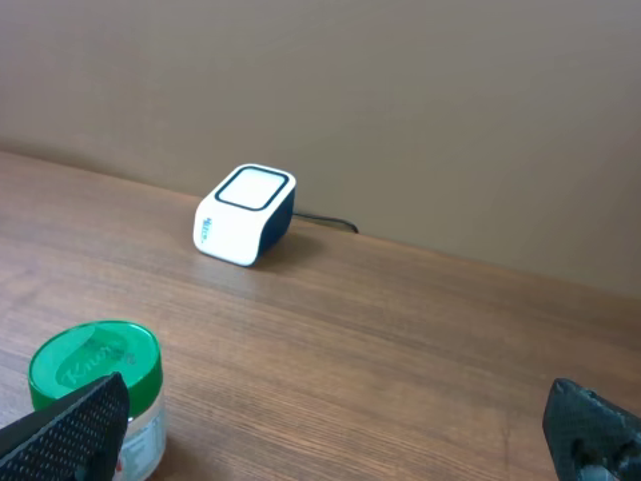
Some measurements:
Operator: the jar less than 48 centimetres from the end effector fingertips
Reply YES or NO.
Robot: YES
